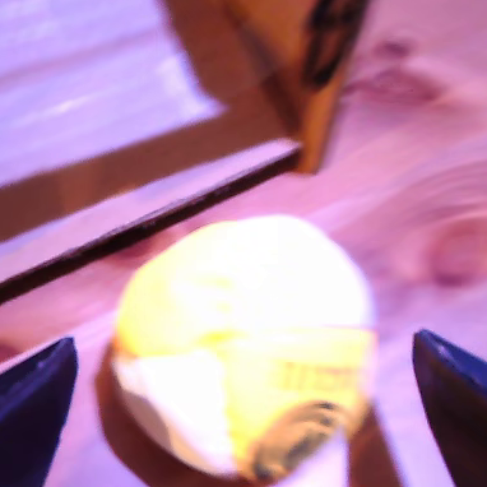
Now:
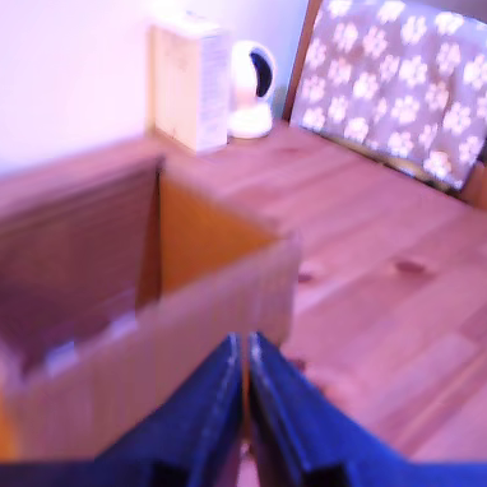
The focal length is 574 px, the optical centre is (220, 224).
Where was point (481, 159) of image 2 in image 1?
out of view
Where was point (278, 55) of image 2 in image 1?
out of view
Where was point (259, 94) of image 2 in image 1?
out of view
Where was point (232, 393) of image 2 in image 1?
on the gripper
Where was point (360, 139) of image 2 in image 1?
out of view
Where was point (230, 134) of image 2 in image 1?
out of view
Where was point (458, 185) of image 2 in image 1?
out of view
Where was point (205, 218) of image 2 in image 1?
out of view
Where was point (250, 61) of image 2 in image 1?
out of view
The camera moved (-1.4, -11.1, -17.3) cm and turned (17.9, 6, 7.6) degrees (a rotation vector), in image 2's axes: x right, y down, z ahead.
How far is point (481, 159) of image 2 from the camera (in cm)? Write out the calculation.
Same point in image 1: out of view, so can't triangulate
Depth ≈ 67.5 cm
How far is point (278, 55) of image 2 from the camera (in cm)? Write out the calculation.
Same point in image 1: out of view, so can't triangulate
Depth ≈ 86.4 cm
